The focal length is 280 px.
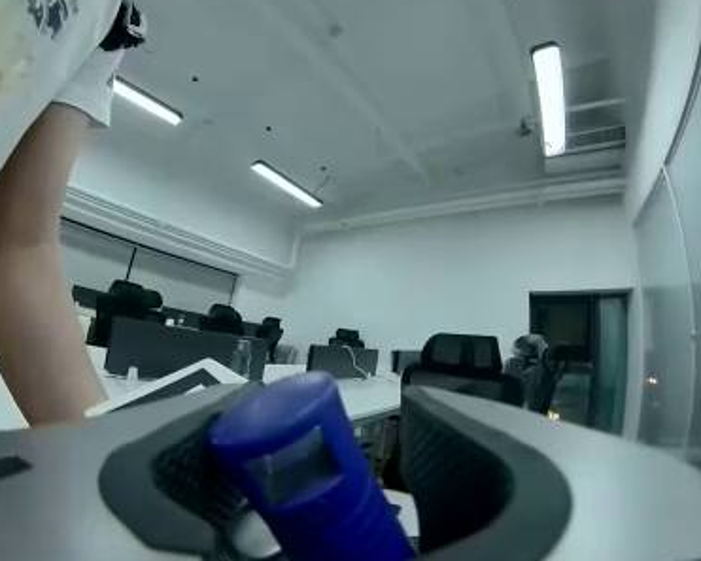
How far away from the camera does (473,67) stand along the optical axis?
2.113m

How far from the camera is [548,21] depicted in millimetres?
1554

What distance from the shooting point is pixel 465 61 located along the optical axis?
2080mm

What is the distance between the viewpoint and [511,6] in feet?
5.014

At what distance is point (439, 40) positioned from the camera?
1.936 m

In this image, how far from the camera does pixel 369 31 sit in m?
1.933
